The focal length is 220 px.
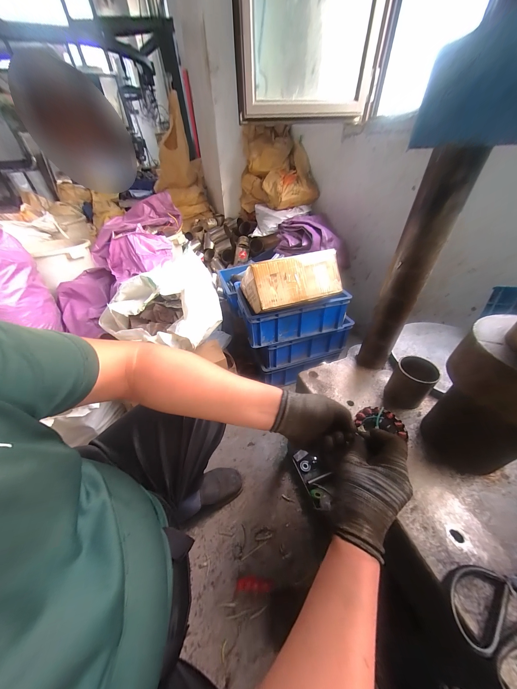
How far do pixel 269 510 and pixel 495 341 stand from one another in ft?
2.374

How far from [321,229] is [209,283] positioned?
0.631m

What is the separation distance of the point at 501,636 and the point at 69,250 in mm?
1833

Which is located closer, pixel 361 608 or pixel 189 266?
pixel 361 608

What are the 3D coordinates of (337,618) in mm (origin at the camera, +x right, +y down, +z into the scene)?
(75, 261, 208)

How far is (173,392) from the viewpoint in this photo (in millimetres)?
323

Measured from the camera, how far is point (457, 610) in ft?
0.826

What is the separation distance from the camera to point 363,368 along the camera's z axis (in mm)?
530

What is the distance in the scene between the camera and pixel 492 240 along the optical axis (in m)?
0.720

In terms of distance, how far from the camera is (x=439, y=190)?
11.96 inches

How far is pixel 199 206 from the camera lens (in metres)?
1.926

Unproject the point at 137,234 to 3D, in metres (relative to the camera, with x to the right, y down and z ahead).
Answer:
(-0.617, -0.561, 1.116)

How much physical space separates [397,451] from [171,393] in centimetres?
32.1

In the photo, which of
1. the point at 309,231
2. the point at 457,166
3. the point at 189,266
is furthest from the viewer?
the point at 189,266

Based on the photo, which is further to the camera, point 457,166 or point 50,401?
point 457,166

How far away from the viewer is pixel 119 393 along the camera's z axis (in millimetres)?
321

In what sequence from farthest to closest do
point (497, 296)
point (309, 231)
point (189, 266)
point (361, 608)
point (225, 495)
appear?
point (189, 266)
point (309, 231)
point (225, 495)
point (497, 296)
point (361, 608)

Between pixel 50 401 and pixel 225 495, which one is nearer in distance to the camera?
pixel 50 401

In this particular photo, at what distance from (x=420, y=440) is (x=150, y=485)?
1.622 feet

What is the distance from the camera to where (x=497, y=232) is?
2.300 ft

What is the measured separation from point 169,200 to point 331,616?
1891 mm

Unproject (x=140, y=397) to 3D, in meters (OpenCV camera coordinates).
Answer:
(-0.178, 0.080, 0.329)

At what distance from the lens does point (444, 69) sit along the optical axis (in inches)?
9.23
